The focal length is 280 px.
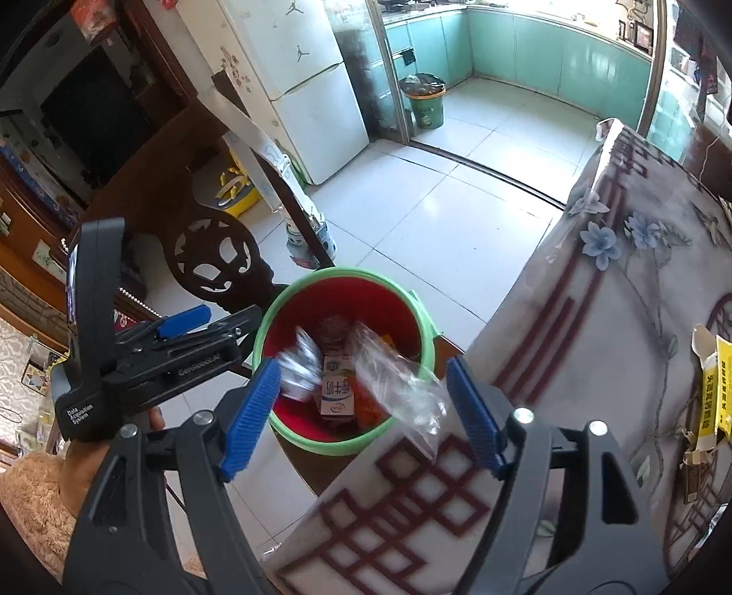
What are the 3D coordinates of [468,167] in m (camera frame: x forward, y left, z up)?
(1.353, -0.560, 0.644)

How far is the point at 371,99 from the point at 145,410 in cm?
183.3

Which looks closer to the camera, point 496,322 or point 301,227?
point 496,322

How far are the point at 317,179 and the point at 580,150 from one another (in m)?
1.692

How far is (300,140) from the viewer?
4.313 feet

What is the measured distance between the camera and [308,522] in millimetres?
185

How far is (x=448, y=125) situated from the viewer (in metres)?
1.596

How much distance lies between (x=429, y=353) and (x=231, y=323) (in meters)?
0.214

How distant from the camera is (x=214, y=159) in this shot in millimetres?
2152

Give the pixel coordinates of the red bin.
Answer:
(414, 316)

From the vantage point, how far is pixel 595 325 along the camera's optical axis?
0.197 meters

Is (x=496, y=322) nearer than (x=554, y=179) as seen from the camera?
Yes

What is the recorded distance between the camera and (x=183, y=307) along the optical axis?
1406 millimetres

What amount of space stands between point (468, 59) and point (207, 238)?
265.3 cm

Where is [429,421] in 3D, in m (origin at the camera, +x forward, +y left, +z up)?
(0.210, -0.054, -0.111)

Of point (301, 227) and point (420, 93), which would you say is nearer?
point (301, 227)

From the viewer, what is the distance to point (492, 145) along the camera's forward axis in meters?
1.404

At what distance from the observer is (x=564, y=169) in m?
1.192

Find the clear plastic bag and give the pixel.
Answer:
(396,389)
